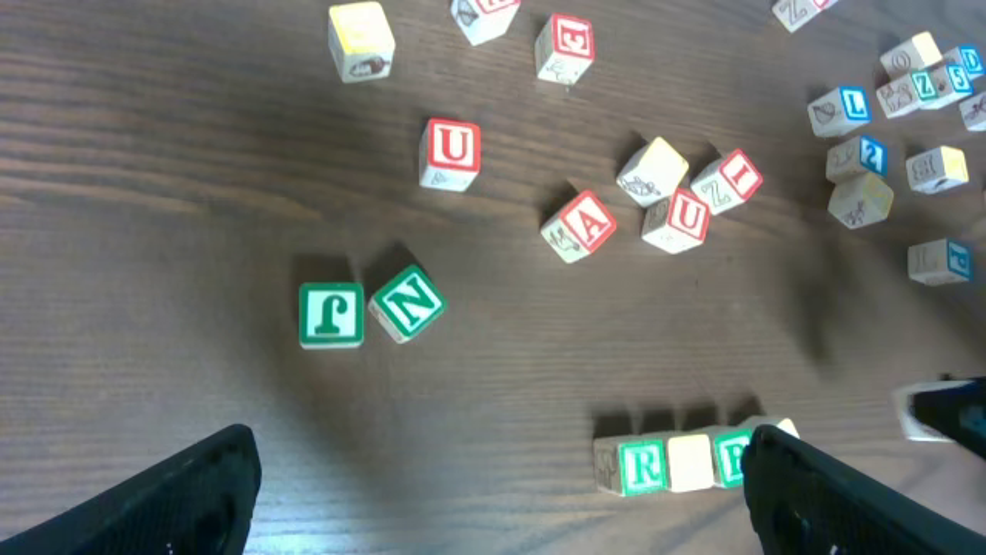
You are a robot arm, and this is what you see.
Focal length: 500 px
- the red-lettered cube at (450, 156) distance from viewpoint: 0.286 meters
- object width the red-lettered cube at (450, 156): 0.034 meters
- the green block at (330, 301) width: 0.030 meters
